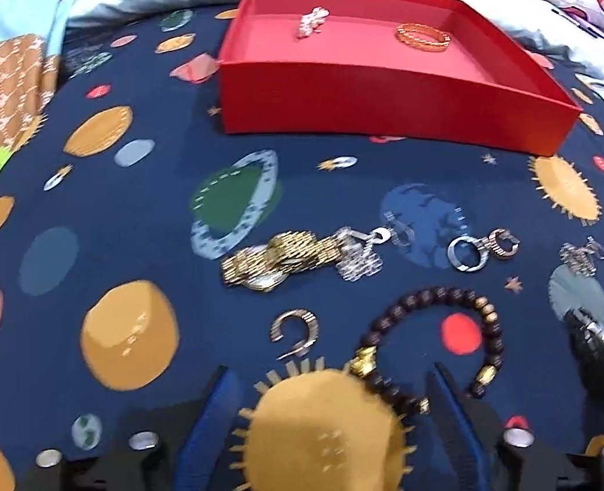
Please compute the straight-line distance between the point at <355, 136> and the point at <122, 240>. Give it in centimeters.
15 cm.
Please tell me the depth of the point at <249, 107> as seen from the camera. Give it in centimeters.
19 cm.
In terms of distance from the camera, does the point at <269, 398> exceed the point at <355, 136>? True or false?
False.
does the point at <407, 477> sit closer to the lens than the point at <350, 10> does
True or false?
True.
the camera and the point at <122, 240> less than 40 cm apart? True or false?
True.
